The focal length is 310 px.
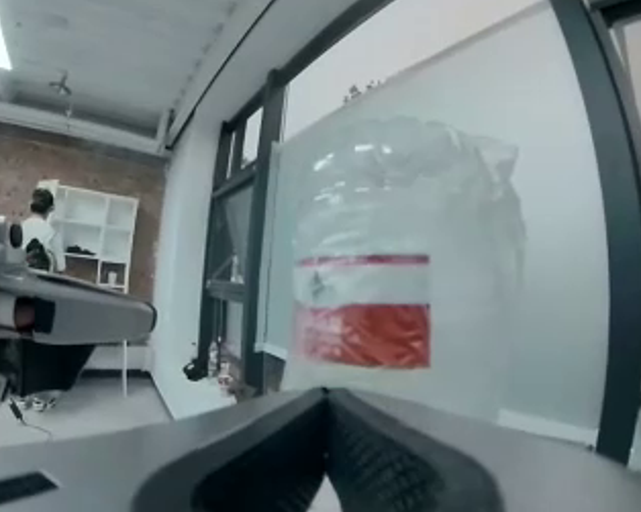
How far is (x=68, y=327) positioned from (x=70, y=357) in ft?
0.169

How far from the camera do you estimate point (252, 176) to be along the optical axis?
2052 mm

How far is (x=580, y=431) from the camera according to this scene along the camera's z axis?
21.86 inches

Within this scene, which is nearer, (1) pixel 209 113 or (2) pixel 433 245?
(2) pixel 433 245

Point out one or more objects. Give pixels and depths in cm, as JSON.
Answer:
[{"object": "bottle", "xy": [215, 360], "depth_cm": 225.9}]

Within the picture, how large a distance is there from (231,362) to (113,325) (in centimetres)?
215.9

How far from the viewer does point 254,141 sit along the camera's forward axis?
233.2cm

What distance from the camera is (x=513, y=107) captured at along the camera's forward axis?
750mm

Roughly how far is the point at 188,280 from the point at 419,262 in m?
2.556

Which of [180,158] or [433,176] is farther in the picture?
[180,158]

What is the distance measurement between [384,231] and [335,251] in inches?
2.01

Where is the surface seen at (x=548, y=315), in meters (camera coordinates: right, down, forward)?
(0.575, 0.158, 0.668)

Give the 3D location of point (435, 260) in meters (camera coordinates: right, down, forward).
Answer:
(0.101, 0.004, 0.258)

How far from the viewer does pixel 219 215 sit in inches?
102.66

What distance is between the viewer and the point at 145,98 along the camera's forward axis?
107.96 inches

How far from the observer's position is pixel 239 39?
5.621 feet

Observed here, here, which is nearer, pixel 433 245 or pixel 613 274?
pixel 433 245

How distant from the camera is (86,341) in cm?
16.1
